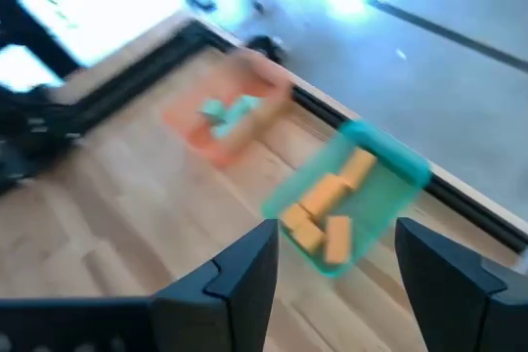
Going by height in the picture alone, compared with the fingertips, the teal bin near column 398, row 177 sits higher.
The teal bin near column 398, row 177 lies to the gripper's right.
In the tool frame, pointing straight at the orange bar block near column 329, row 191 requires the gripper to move down.
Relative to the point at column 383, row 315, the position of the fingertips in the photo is higher.
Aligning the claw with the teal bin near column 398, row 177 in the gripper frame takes 11.4 cm right and 10.4 cm down.
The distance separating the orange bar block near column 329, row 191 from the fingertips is 31.9 cm.
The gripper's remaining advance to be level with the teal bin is 32.6 cm.
